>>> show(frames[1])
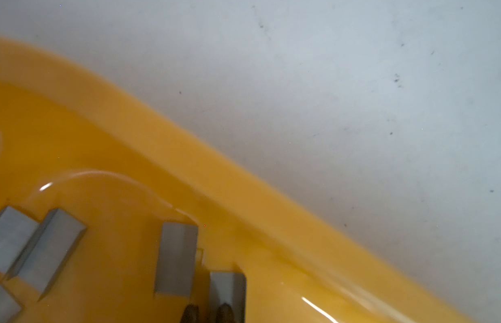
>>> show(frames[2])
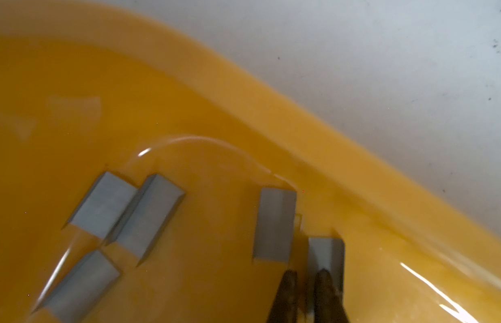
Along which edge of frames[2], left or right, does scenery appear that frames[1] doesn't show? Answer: left
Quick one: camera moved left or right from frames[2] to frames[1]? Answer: right
